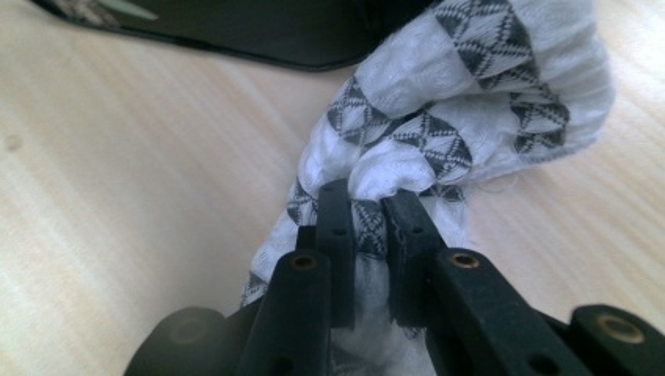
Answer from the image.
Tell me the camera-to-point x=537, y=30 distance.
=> 7.6 centimeters
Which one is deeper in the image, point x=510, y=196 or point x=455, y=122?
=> Point x=510, y=196
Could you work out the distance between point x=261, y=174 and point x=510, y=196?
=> 9.4 centimeters
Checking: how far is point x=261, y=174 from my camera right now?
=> 12.5 centimeters
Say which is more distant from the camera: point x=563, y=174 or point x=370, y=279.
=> Point x=563, y=174
